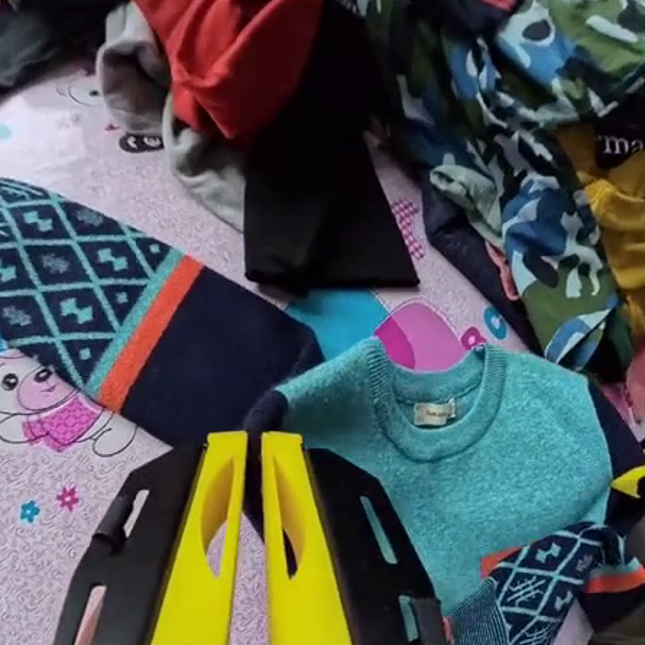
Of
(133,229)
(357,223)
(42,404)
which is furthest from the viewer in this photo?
(357,223)

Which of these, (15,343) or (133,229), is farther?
(133,229)

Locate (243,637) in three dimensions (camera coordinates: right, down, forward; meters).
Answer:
(-0.046, 0.210, 0.215)

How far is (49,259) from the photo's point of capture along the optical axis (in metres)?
0.270

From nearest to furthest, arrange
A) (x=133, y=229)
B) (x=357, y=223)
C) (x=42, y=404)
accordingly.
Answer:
(x=42, y=404)
(x=133, y=229)
(x=357, y=223)

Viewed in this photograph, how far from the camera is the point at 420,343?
0.409 m

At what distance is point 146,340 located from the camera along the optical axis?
277 mm

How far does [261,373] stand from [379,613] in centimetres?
24.9

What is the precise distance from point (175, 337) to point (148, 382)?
41 millimetres

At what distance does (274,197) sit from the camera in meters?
0.370

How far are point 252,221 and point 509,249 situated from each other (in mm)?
308

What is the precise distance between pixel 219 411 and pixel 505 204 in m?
0.424

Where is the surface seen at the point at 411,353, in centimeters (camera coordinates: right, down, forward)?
(8.6, 2.7, 39.8)

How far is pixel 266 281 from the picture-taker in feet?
1.121

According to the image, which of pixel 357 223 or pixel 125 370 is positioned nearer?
pixel 125 370

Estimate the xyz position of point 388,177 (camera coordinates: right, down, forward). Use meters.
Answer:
(0.083, -0.179, 0.500)

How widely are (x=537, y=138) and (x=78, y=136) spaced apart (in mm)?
475

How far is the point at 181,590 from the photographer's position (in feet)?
0.201

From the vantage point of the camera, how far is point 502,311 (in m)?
0.499

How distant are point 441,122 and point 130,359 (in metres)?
0.439

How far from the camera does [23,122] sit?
1.042 ft

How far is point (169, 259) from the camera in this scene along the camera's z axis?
1.038ft
